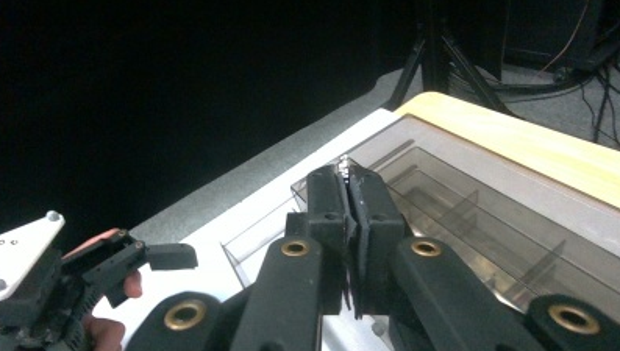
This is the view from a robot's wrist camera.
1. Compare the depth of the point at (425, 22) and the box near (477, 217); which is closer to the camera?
The box near (477, 217), by the look of it.
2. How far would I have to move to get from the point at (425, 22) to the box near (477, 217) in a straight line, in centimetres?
Best guess: 123.0cm.
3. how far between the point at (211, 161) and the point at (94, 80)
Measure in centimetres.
They're about 46.7cm apart.
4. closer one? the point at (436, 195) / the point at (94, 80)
The point at (436, 195) is closer to the camera.
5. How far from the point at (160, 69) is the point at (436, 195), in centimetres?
It comes to 97.5cm.
